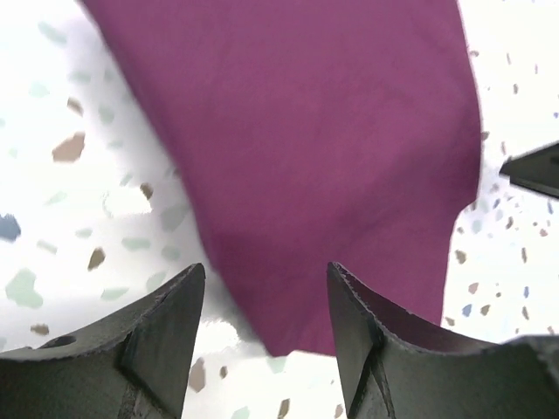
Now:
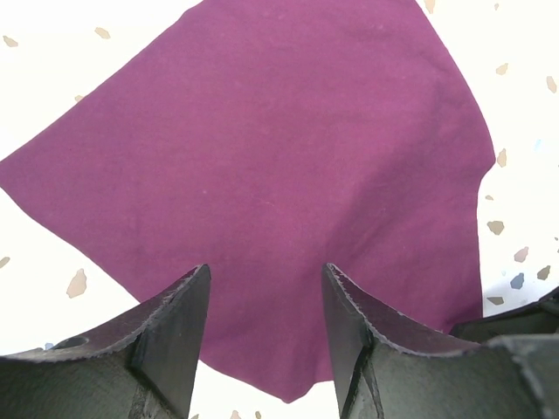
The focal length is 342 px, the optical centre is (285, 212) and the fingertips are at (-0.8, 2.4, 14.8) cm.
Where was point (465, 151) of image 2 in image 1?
[461, 176]
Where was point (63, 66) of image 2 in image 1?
out of view
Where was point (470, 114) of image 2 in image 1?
[474, 147]
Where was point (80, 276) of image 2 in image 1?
[78, 140]
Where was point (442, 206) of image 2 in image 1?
[431, 219]
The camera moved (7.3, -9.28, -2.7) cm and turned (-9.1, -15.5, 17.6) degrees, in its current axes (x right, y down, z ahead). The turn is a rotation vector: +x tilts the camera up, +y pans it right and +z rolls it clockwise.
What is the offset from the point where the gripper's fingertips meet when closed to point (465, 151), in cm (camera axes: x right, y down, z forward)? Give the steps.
In image 1: (461, 176)
Lens distortion: small
Without the rotation = (461, 176) rotated by (9.1, 15.5, -17.6) degrees = (577, 24)
Parallax in y = 24 - 151 = -127 px
Pixels from centre = 24 - 212 = -188 px
Depth = (focal length * move down - pixels from centre * move ahead) / parallax = (342 * (-9.28) - (-188) * (-2.7)) / (-127) = (-3173.76 - 507.6) / (-127) = -3681.36 / (-127) = 29.0 cm
Right of the camera = (x - centre x) * depth / focal length = (465 - 285) * 29.0 / 342 = 15.3 cm
Down from the camera = (y - centre y) * depth / focal length = (151 - 212) * 29.0 / 342 = -5.2 cm
From the fingertips = (right, down, depth) - fingertips = (15.3, -5.2, 29.0) - (-0.8, 2.4, 14.8) = (16.1, -7.6, 14.2) cm
Would the fingertips close on that exact spot? no
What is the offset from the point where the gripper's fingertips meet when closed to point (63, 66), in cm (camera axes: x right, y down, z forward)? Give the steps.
In image 1: out of view, so can't triangulate
Depth by eye: about 26.1 cm
Right of the camera: about -17.2 cm
Down from the camera: about -11.3 cm
From the fingertips = (right, down, depth) - fingertips = (-17.2, -11.3, 26.1) - (-0.8, 2.4, 14.8) = (-16.4, -13.7, 11.3) cm
Would the fingertips close on that exact spot? no
